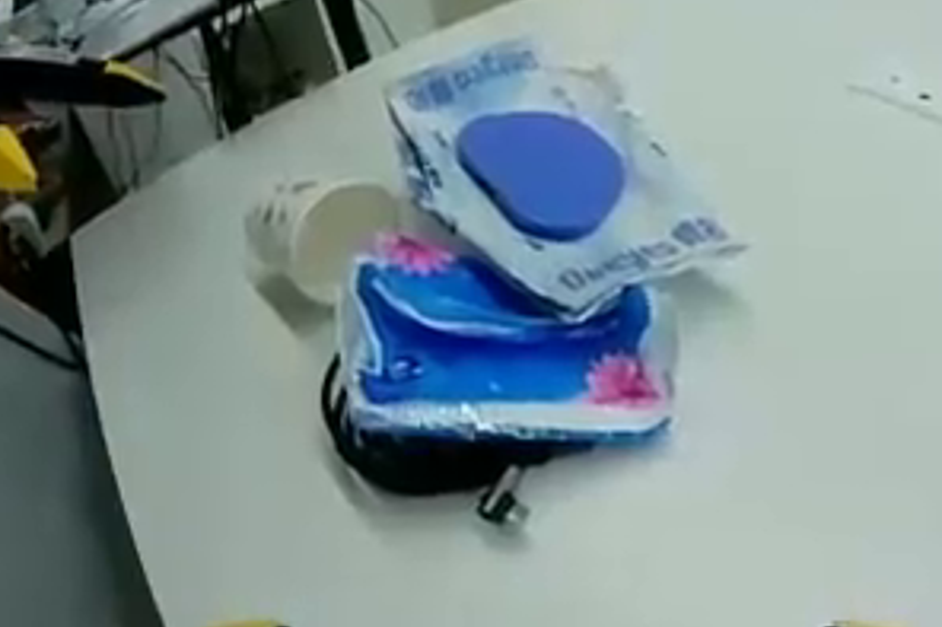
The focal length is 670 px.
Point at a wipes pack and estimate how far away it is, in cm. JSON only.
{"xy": [529, 160], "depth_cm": 35.0}
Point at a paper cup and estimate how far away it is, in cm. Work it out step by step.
Pixel: (310, 227)
Edge pixels: (276, 275), (354, 182)
Apparent span = √((354 - 276)² + (275 - 182)²) = 121 px
Actual span ≈ 6.7 cm
Depth = focal length × actual span / apparent span = 670 × 6.7 / 121 = 37.1 cm
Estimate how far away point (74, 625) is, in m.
0.236
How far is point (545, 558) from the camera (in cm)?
24.4
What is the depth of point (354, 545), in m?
0.260
